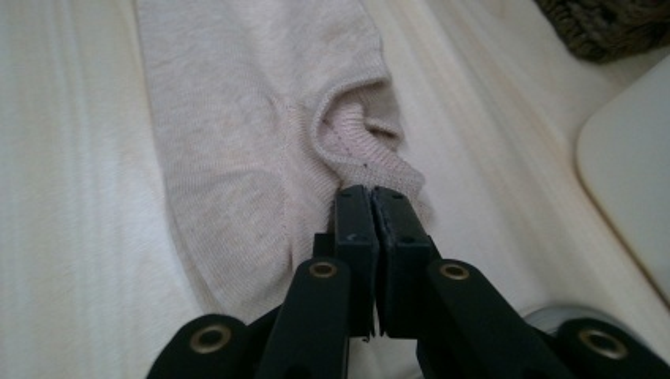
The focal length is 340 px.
- the depth at the spot at pixel (525, 308)?
Options: 11 cm | 17 cm
- 11 cm
- the depth at the spot at pixel (479, 206)?
Options: 12 cm | 7 cm
- 12 cm
- the depth at the spot at pixel (54, 142)?
Options: 26 cm | 55 cm | 6 cm | 12 cm
- 12 cm
- the depth at the spot at pixel (504, 226)?
Options: 7 cm | 12 cm
- 12 cm
- the depth at the spot at pixel (327, 247)?
Options: 8 cm | 17 cm | 4 cm
- 8 cm
